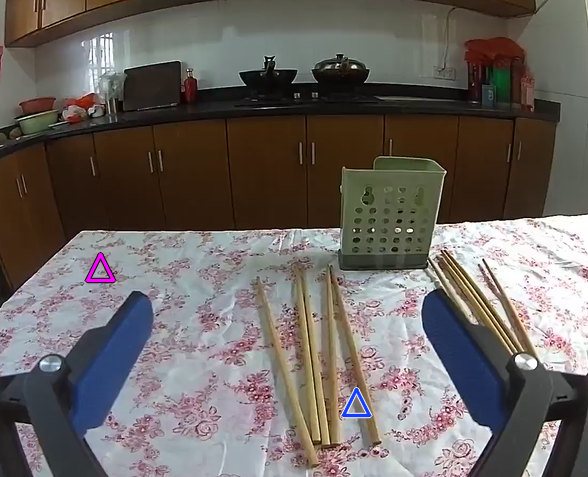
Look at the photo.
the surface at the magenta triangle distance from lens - 1.5 feet
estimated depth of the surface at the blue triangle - 0.8 feet
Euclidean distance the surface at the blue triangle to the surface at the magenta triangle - 1.4 feet
